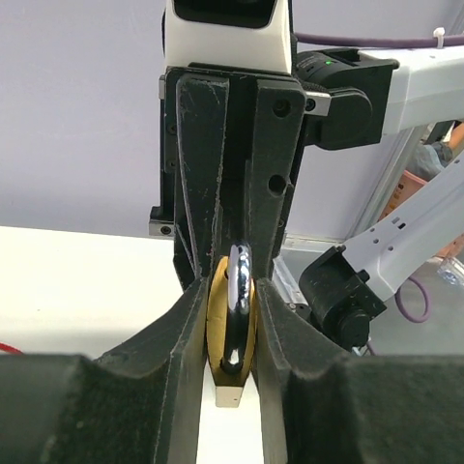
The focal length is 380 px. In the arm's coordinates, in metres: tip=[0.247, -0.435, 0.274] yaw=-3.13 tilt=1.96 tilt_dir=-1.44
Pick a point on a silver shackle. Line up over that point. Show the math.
Silver shackle: pixel (238, 291)
Going straight down, the gripper lands: below the image
Error right in the image ≈ -0.001 m
Error up in the image ≈ -0.029 m (as if seen from straight overhead; perspective puts the point's pixel above the landing spot)
Image right, in the arm's axes = (cos(yaw), sin(yaw)) = (cos(-3.13), sin(-3.13)) = (-1.000, -0.012)
Image up, in the arm's axes = (-sin(yaw), cos(yaw)) = (0.012, -1.000)
Move = error right × image right + error up × image up = -0.001 × (-1.000, -0.012) + (-0.029) × (0.012, -1.000) = (0.001, 0.029) m
Goal = tip + move = (0.247, -0.435) + (0.001, 0.029) = (0.248, -0.406) m
Distance to move = √(0.001² + 0.029²) = 0.029 m
Lined up before the move (within 0.02 m)? 0.029 ≥ 0.02, so no
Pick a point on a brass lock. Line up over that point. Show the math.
Brass lock: pixel (217, 313)
Going straight down, the gripper lands: below the image
Error right in the image ≈ -0.005 m
Error up in the image ≈ -0.027 m (as if seen from straight overhead; perspective puts the point's pixel above the landing spot)
Image right, in the arm's axes = (cos(yaw), sin(yaw)) = (cos(-3.13), sin(-3.13)) = (-1.000, -0.012)
Image up, in the arm's axes = (-sin(yaw), cos(yaw)) = (0.012, -1.000)
Move = error right × image right + error up × image up = -0.005 × (-1.000, -0.012) + (-0.027) × (0.012, -1.000) = (0.005, 0.027) m
Goal = tip + move = (0.247, -0.435) + (0.005, 0.027) = (0.252, -0.408) m
Distance to move = √(0.005² + 0.027²) = 0.027 m
Lined up before the move (within 0.02 m)? 0.027 ≥ 0.02, so no
